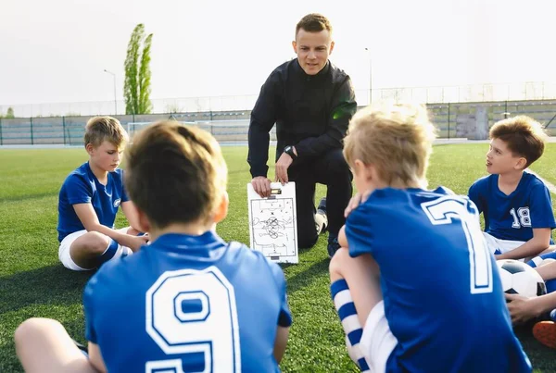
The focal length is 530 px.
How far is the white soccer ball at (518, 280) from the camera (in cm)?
275.8
